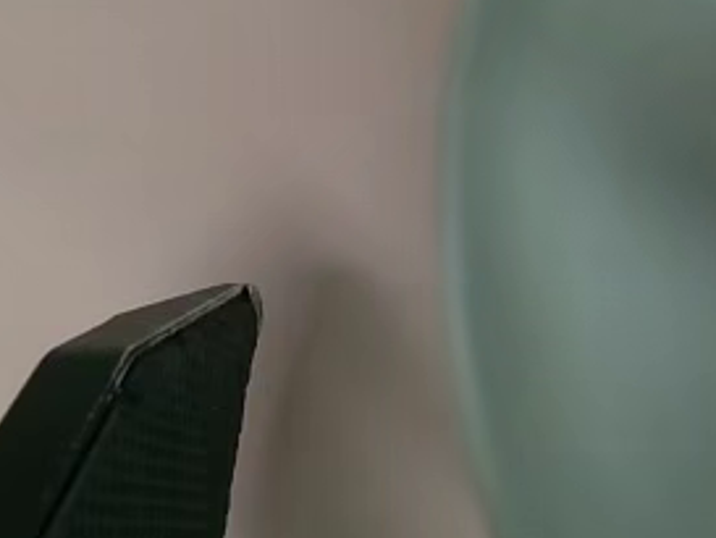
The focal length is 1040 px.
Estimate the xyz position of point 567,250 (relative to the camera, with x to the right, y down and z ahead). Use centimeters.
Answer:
(2.5, -0.2, 11.9)

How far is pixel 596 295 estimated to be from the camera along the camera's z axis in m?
0.117

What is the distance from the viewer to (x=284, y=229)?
12.5 centimetres

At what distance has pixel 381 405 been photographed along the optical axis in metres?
0.116

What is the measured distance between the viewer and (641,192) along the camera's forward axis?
0.394ft

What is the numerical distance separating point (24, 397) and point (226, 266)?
49 millimetres

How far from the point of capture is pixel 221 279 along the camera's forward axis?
0.124 meters

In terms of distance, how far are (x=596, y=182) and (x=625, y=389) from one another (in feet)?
0.082

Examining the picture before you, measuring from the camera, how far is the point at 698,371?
11.4 cm

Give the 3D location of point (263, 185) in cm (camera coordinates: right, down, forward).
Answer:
(-1.1, -1.0, 12.7)

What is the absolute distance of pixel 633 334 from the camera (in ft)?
0.380

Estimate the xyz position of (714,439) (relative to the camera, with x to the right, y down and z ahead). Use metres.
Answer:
(0.040, 0.019, 0.111)

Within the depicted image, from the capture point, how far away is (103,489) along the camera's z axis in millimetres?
72

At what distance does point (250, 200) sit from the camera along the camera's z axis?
0.416 ft
